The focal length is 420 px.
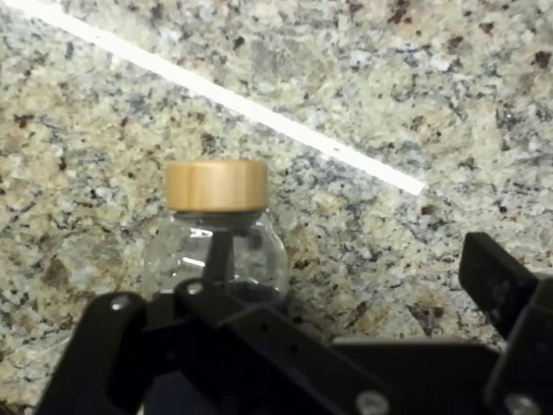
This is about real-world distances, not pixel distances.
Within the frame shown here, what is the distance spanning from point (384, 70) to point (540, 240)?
138mm

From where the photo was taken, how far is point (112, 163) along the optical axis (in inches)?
9.78

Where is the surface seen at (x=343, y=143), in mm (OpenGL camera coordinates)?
(40, 38, -251)

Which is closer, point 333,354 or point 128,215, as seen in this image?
point 333,354

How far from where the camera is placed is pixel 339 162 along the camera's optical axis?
251 mm

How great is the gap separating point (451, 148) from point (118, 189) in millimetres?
199

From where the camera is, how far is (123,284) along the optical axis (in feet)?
0.826

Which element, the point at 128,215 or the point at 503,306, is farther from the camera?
the point at 128,215

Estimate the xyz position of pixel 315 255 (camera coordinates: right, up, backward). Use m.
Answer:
(0.024, -0.029, -0.254)

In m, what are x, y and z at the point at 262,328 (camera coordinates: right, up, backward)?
(-0.003, -0.026, -0.092)

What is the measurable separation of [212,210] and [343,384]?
12.1 cm

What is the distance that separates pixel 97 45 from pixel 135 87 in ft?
0.106

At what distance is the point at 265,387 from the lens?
0.087 metres

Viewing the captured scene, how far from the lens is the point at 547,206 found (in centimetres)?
25.4

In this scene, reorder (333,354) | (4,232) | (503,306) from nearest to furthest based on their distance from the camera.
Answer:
(333,354), (503,306), (4,232)

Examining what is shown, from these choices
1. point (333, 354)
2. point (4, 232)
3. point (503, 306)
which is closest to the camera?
point (333, 354)

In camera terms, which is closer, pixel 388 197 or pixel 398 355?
pixel 398 355

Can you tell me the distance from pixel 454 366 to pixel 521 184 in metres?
0.201

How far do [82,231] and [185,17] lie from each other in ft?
0.458

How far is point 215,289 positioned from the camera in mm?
115

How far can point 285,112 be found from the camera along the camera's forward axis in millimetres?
249

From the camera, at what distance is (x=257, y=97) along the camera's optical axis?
249 mm

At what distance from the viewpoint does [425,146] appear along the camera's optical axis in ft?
0.825
